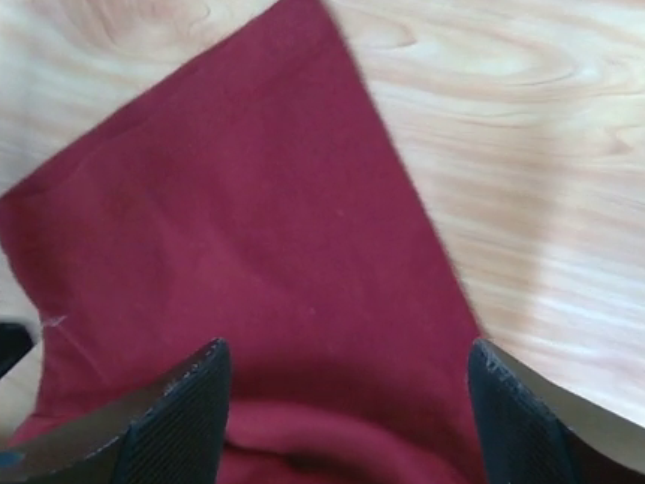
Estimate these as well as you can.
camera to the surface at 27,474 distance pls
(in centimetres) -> Its depth is about 6.6 centimetres.
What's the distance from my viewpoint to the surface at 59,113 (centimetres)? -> It's 27.9 centimetres away.
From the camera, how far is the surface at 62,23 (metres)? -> Around 0.273 metres.
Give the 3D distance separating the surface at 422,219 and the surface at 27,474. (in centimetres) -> It's about 18.6 centimetres.
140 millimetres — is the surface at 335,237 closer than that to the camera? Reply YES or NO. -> NO
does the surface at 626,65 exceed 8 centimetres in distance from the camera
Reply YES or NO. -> YES
